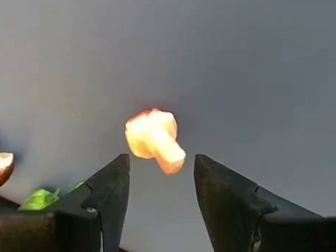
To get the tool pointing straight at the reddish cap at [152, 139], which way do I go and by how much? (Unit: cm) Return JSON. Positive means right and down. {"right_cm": -0.1, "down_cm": -1.0}
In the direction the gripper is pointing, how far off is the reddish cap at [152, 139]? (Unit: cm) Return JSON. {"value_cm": 0.9}
